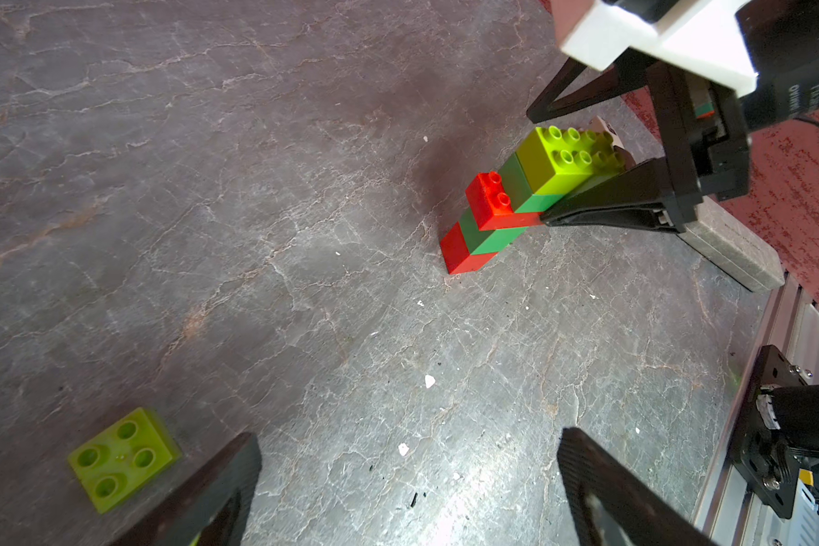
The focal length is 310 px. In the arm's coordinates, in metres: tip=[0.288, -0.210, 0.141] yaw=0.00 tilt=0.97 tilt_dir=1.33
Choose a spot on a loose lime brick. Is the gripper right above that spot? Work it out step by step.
Loose lime brick: at (122, 457)
Where the gripper would land: (345, 439)
Error right in the picture ≈ -0.113 m
Error up in the picture ≈ -0.006 m
Picture right, in the arm's axes = (cos(yaw), sin(yaw)) = (cos(0.00), sin(0.00)) = (1.000, 0.000)
Picture up, in the arm's axes = (-sin(yaw), cos(yaw)) = (0.000, 1.000)
Move = error right × picture right + error up × picture up = -0.113 × (1.000, 0.000) + (-0.006) × (0.000, 1.000) = (-0.113, -0.006) m
New position = tip + move = (0.288, -0.210) + (-0.113, -0.006) = (0.175, -0.216) m
Length of the move = √((-0.113)² + (-0.006)²) = 0.113 m
Lined up (within 0.02 m)? 0.113 ≥ 0.02, so no
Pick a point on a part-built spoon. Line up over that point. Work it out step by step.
Part-built spoon: at (506, 209)
Where the gripper would land: (345, 439)
Error right in the picture ≈ 0.079 m
Error up in the picture ≈ 0.128 m
Picture right, in the arm's axes = (cos(yaw), sin(yaw)) = (cos(0.00), sin(0.00)) = (1.000, 0.000)
Picture up, in the arm's axes = (-sin(yaw), cos(yaw)) = (0.000, 1.000)
Move = error right × picture right + error up × picture up = 0.079 × (1.000, 0.000) + 0.128 × (0.000, 1.000) = (0.079, 0.128) m
New position = tip + move = (0.288, -0.210) + (0.079, 0.128) = (0.367, -0.082) m
Length of the move = √(0.079² + 0.128²) = 0.150 m
Lined up before moving (within 0.02 m)? 0.150 ≥ 0.02, so no
